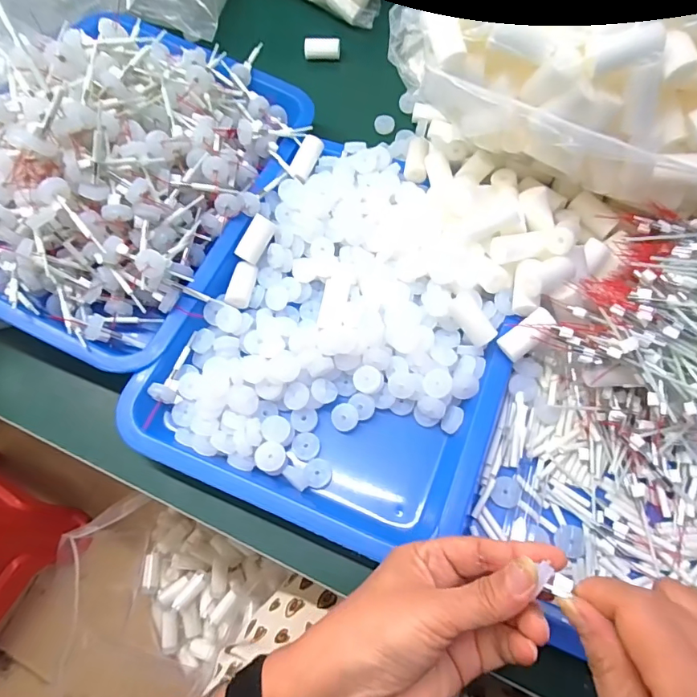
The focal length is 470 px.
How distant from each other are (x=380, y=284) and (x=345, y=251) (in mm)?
44

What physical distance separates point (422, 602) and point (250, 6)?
2.168ft

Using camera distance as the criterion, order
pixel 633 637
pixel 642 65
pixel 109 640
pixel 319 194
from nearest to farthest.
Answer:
pixel 633 637, pixel 642 65, pixel 319 194, pixel 109 640

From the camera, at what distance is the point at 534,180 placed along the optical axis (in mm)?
401

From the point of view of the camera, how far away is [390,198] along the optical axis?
0.412m

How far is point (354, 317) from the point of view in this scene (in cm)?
37.9

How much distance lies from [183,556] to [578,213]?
0.608 m

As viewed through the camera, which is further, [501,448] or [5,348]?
[5,348]

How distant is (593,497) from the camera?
1.070 feet

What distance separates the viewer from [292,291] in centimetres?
40.2

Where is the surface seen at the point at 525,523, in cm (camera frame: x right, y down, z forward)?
(12.1, 11.9, 31.9)

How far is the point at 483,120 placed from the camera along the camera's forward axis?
1.117ft

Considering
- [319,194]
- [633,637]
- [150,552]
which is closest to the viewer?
[633,637]

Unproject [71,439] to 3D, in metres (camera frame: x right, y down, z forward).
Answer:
(-0.228, 0.075, 0.384)

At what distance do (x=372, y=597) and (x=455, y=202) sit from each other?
0.982ft

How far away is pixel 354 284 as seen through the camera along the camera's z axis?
15.27 inches

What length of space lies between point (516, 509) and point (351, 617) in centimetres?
15.1

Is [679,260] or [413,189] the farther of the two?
[413,189]

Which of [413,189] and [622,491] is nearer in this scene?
[622,491]

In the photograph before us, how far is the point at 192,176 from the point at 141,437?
21.5cm

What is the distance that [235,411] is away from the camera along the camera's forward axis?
13.85 inches

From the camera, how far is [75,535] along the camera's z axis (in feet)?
1.579

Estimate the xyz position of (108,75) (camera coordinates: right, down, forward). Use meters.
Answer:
(-0.182, -0.207, 0.354)
